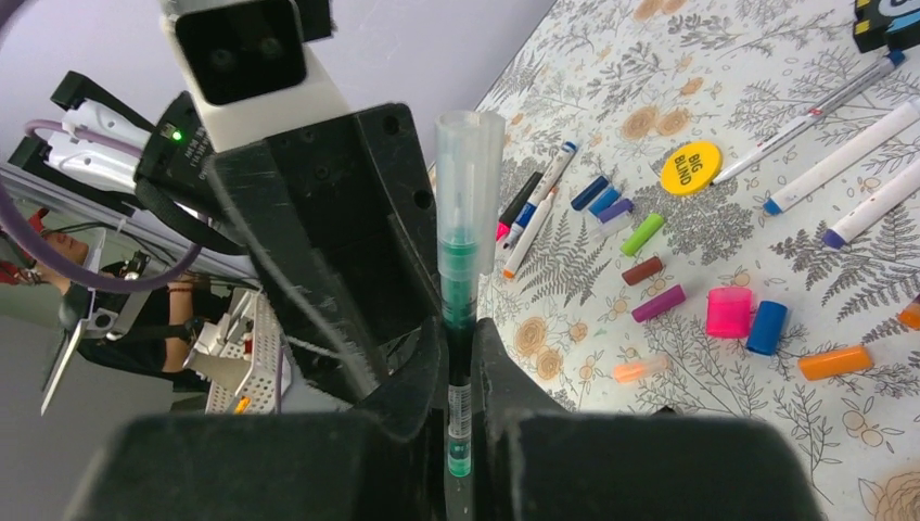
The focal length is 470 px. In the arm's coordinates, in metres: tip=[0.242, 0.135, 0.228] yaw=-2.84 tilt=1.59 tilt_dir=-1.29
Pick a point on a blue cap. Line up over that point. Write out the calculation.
Blue cap: at (765, 335)
Spot straight below the gripper: (759, 475)
Gap right in the image ≈ 0.037 m
Gap up in the image ≈ 0.068 m
Image right, in the arm's axes = (cos(yaw), sin(yaw)) = (cos(-2.84), sin(-2.84)) = (-0.955, -0.297)
Image up, in the arm's axes = (-sin(yaw), cos(yaw)) = (0.297, -0.955)
Move = gap right · image right + gap up · image up = 0.037 · (-0.955, -0.297) + 0.068 · (0.297, -0.955) = (-0.015, -0.076) m
New position = tip + move = (0.242, 0.135) + (-0.015, -0.076) = (0.227, 0.059) m
Length of the move = √((-0.015)² + (-0.076)²) = 0.077 m
Lined up before moving (within 0.02 m)? 0.077 ≥ 0.02, so no
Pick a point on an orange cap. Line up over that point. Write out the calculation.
Orange cap: at (822, 366)
Spot straight below the gripper: (759, 475)
Gap right in the image ≈ 0.055 m
Gap up in the image ≈ 0.042 m
Image right, in the arm's axes = (cos(yaw), sin(yaw)) = (cos(-2.84), sin(-2.84)) = (-0.955, -0.297)
Image up, in the arm's axes = (-sin(yaw), cos(yaw)) = (0.297, -0.955)
Move = gap right · image right + gap up · image up = 0.055 · (-0.955, -0.297) + 0.042 · (0.297, -0.955) = (-0.040, -0.056) m
New position = tip + move = (0.242, 0.135) + (-0.040, -0.056) = (0.202, 0.079) m
Length of the move = √((-0.040)² + (-0.056)²) = 0.069 m
Lined up before moving (within 0.02 m)? 0.069 ≥ 0.02, so no
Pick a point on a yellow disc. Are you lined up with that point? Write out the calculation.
Yellow disc: at (691, 168)
Spot straight below the gripper: (759, 475)
Gap right in the image ≈ 0.042 m, after correcting for the viewing angle (in raw pixels, the point is left of the landing spot)
Gap up in the image ≈ 0.231 m
Image right, in the arm's axes = (cos(yaw), sin(yaw)) = (cos(-2.84), sin(-2.84)) = (-0.955, -0.297)
Image up, in the arm's axes = (-sin(yaw), cos(yaw)) = (0.297, -0.955)
Move = gap right · image right + gap up · image up = 0.042 · (-0.955, -0.297) + 0.231 · (0.297, -0.955) = (0.028, -0.233) m
New position = tip + move = (0.242, 0.135) + (0.028, -0.233) = (0.270, -0.098) m
Length of the move = √(0.028² + (-0.233)²) = 0.235 m
Lined up (within 0.02 m)? 0.235 ≥ 0.02, so no
